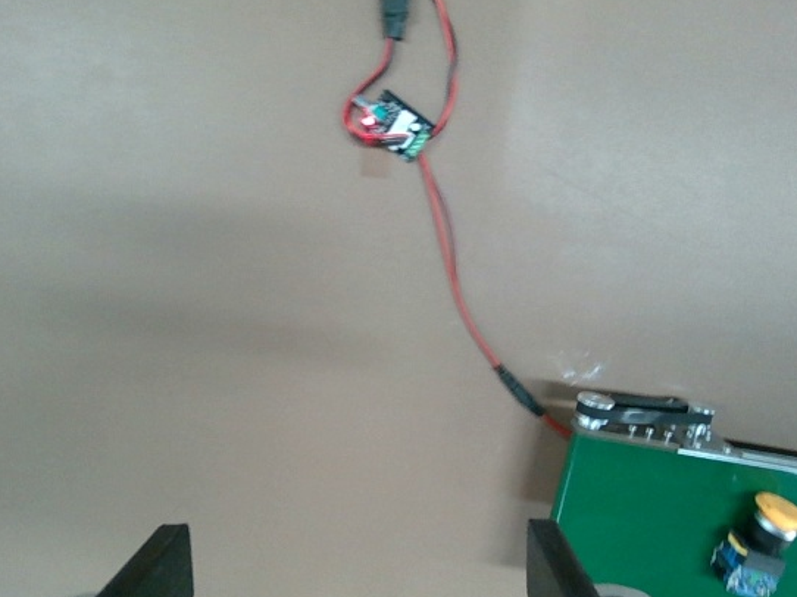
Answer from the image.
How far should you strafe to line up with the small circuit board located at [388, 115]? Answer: Right 2 millimeters
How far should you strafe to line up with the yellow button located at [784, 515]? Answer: Right 309 millimeters
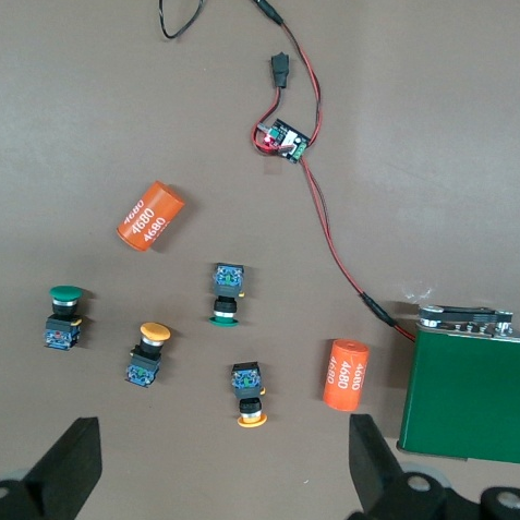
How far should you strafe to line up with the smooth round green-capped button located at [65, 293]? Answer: Left 231 millimeters
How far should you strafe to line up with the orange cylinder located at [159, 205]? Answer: Left 102 millimeters
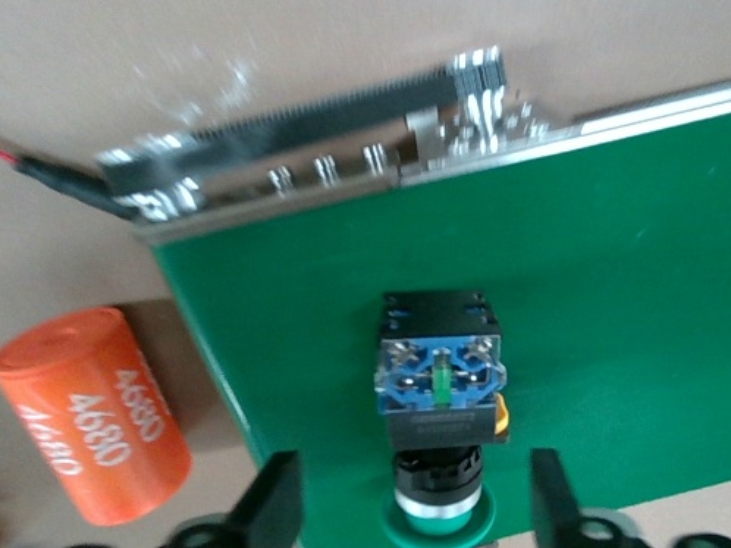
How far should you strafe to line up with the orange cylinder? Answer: Left 132 millimeters
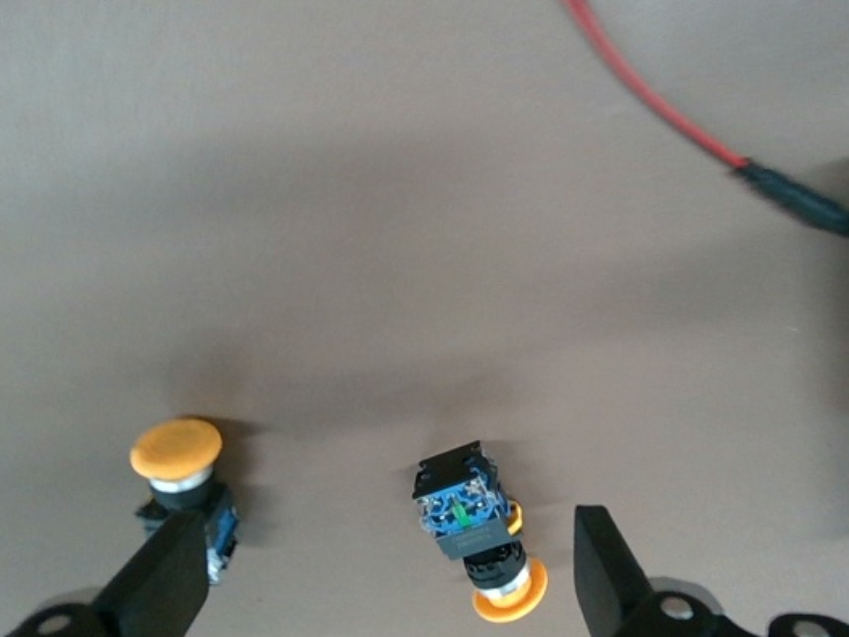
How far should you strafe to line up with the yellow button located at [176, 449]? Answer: Left 107 millimeters
